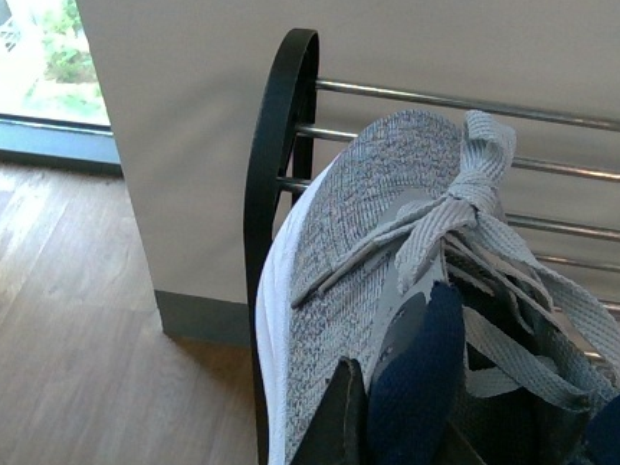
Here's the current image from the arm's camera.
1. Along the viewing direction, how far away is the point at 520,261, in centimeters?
~13.6 cm
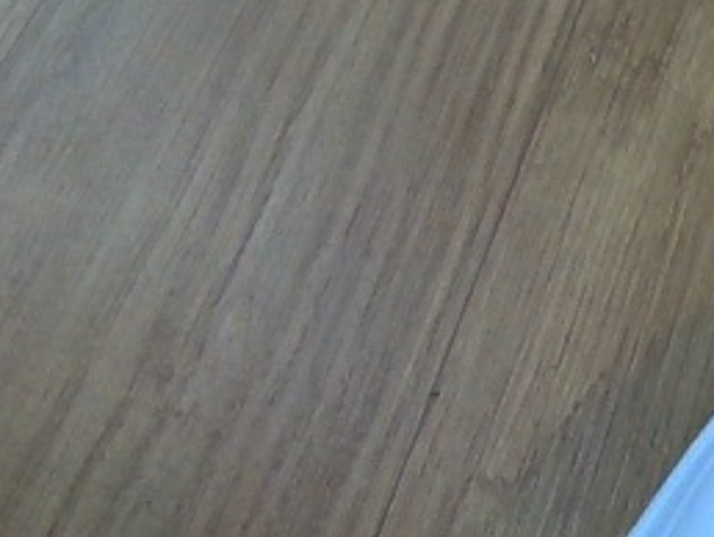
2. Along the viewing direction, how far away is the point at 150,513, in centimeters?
~19.9 cm
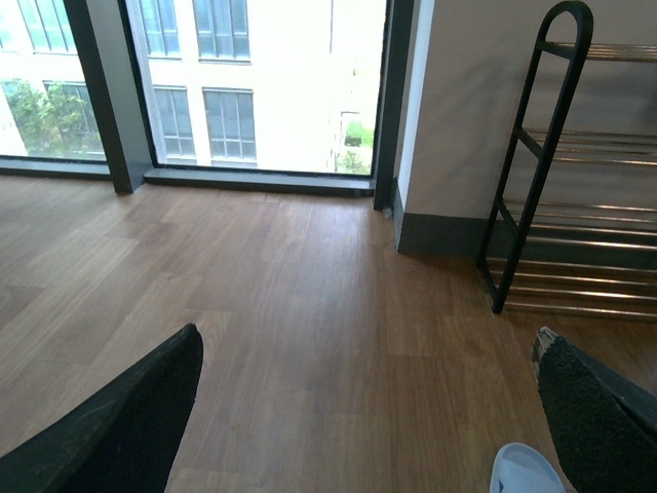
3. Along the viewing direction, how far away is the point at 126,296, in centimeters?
~89.7 cm
